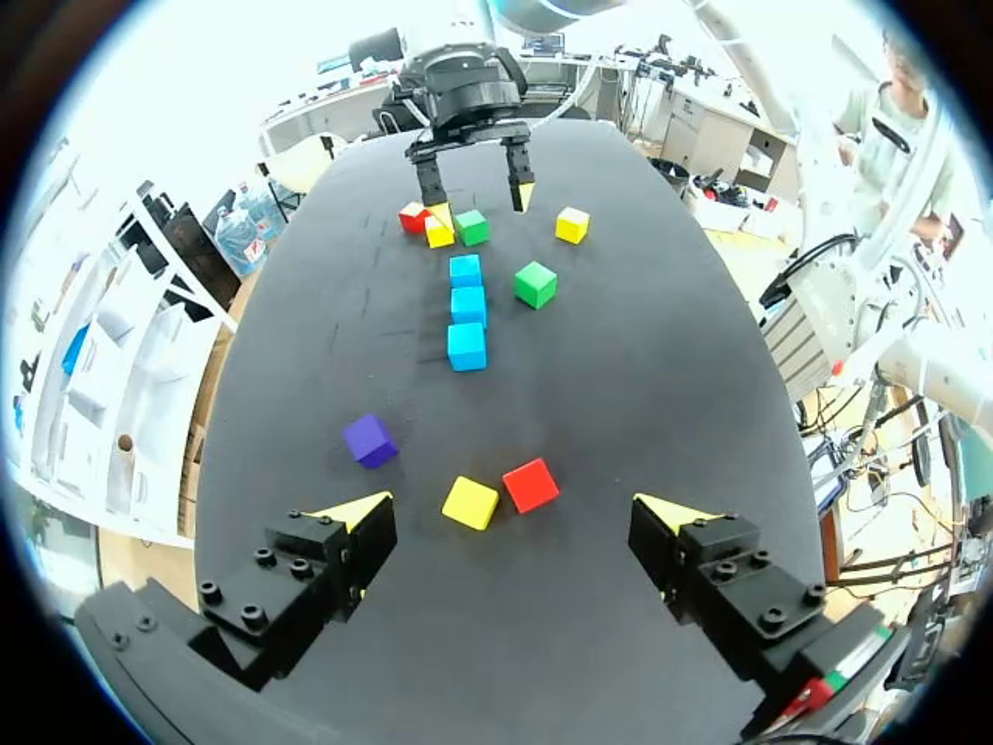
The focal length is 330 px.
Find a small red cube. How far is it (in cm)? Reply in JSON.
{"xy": [532, 488], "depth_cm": 21.7}
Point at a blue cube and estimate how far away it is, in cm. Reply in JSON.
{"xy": [467, 337], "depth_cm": 27.5}
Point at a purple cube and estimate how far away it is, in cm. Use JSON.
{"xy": [370, 443], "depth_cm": 23.3}
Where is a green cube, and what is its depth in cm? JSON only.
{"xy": [536, 283], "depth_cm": 30.1}
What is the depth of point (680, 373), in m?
0.29
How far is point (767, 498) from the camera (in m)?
0.22
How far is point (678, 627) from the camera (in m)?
0.18
